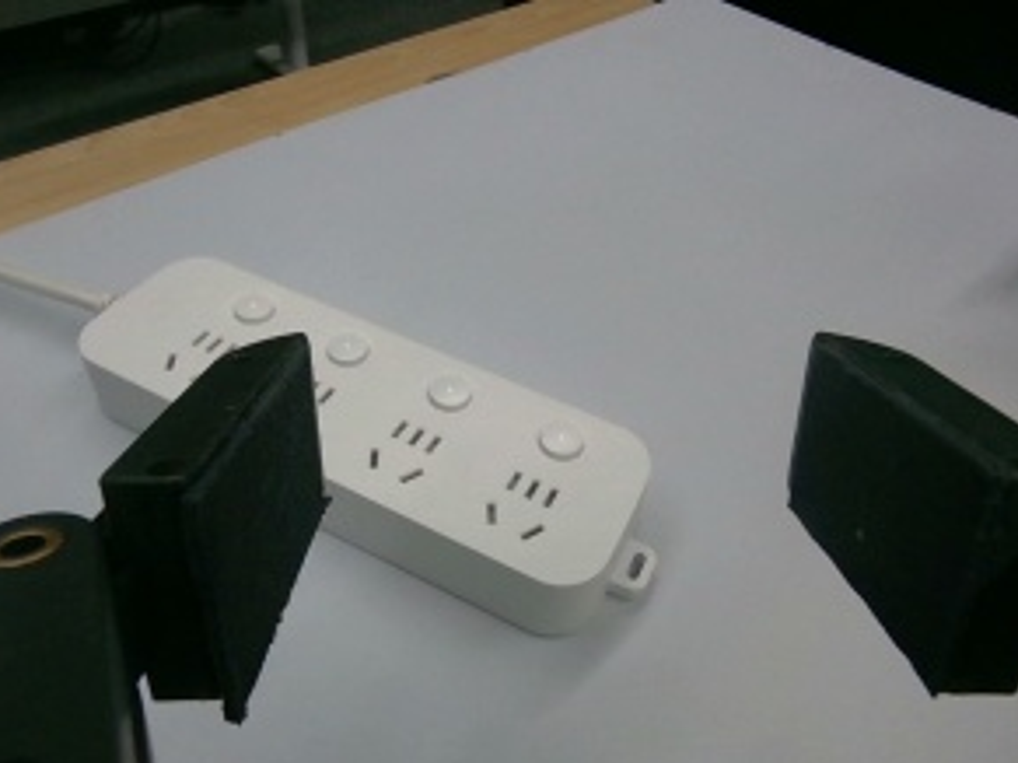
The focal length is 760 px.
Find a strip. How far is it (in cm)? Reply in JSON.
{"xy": [379, 428], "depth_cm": 25.3}
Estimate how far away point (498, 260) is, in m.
0.37
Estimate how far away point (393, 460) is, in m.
0.24
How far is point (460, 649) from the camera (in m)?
0.24
